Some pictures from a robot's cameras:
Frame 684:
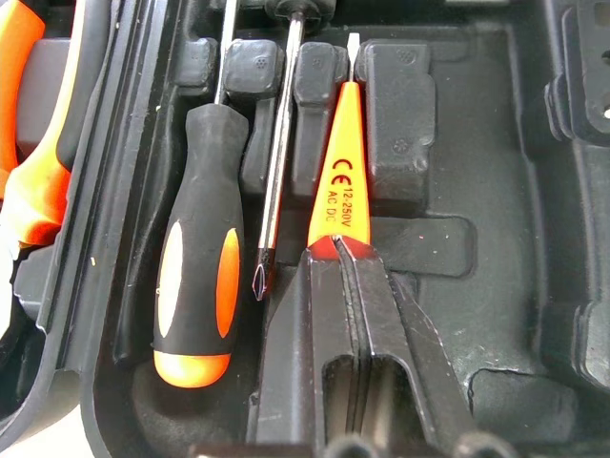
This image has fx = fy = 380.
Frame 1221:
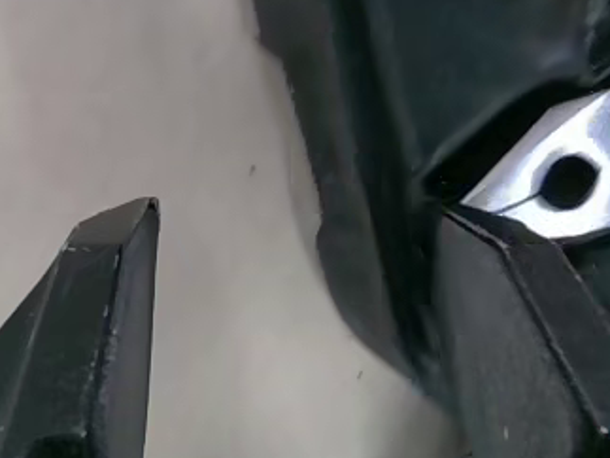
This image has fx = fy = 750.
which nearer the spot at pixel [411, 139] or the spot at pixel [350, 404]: The spot at pixel [411, 139].
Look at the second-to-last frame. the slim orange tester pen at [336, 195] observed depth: 10.7 cm.
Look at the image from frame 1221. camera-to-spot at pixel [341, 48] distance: 9.4 cm.
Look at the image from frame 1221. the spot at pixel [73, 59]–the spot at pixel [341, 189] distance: 4.0 cm.
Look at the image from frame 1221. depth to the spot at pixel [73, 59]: 9.6 cm.
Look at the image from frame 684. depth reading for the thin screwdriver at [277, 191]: 11.2 cm.
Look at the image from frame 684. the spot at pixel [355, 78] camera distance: 11.7 cm.
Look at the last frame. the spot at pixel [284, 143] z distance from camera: 11.2 cm.
